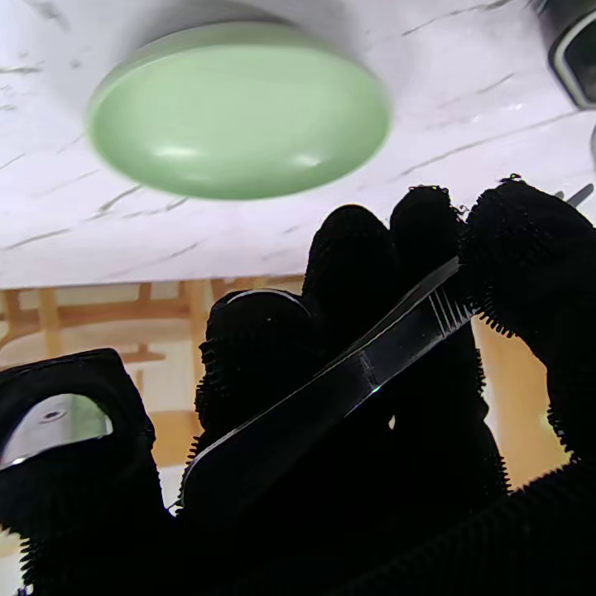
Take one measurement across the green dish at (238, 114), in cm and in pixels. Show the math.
Real span: about 9.0 cm
Edges: (88, 110), (389, 110)
Span in pixels = 389 - 88 = 301 px
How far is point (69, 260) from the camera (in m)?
0.296
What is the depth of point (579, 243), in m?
0.074
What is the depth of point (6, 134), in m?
0.162
